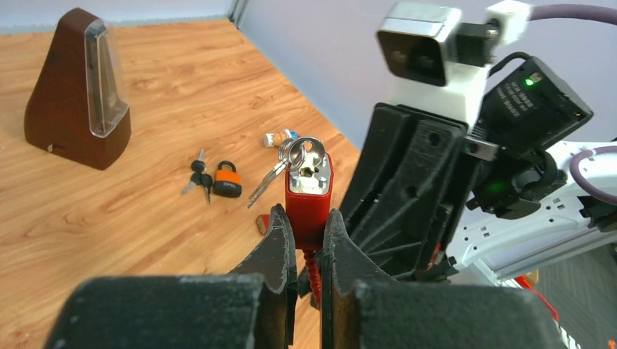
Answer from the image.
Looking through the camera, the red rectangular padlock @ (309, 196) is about 11.7 centimetres away.
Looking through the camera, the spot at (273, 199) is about 58.6 centimetres away.
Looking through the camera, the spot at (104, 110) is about 40.4 centimetres away.
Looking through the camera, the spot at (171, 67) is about 64.5 centimetres away.
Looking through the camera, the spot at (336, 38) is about 79.5 centimetres away.
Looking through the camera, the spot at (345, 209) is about 18.9 centimetres away.
